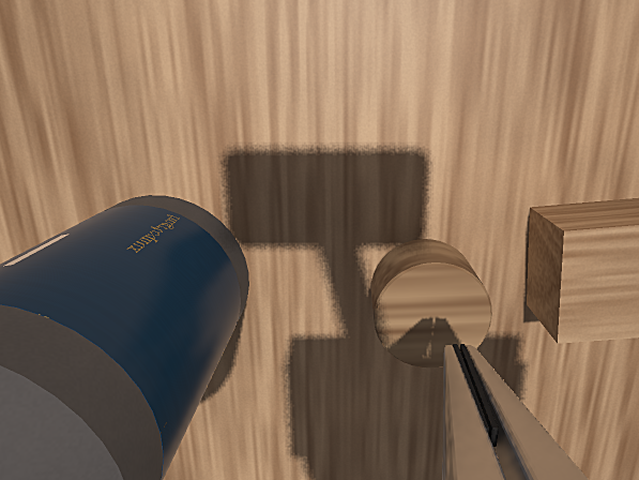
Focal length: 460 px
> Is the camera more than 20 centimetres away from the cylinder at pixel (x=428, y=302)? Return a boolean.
false
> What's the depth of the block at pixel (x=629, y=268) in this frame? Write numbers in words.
fourteen centimetres
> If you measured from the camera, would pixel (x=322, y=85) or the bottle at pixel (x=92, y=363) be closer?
the bottle at pixel (x=92, y=363)
